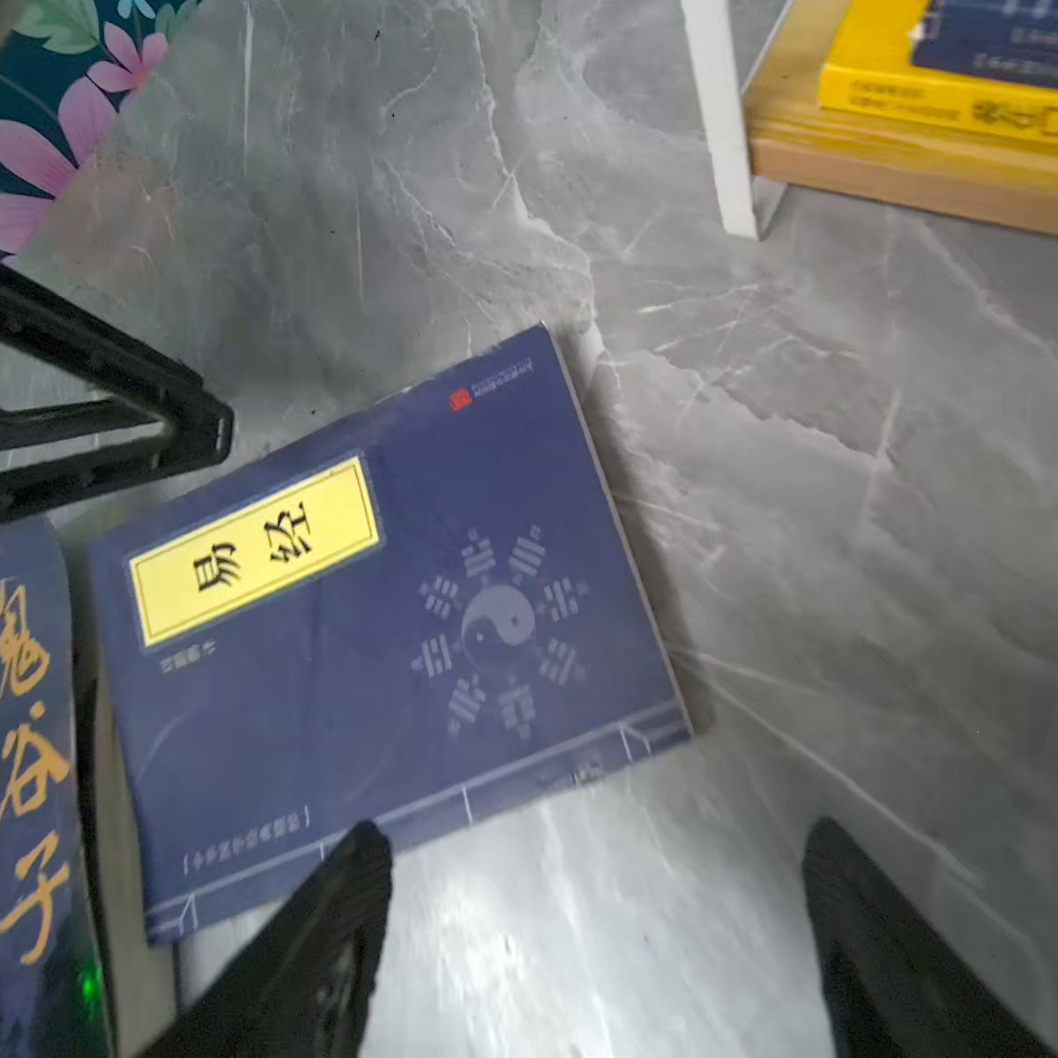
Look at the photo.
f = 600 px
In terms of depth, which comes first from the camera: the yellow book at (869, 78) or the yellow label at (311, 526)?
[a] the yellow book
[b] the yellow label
a
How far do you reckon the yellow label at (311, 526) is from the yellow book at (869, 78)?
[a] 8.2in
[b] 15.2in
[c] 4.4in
a
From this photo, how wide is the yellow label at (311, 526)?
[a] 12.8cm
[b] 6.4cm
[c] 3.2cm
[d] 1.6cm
c
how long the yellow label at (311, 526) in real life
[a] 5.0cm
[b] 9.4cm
b
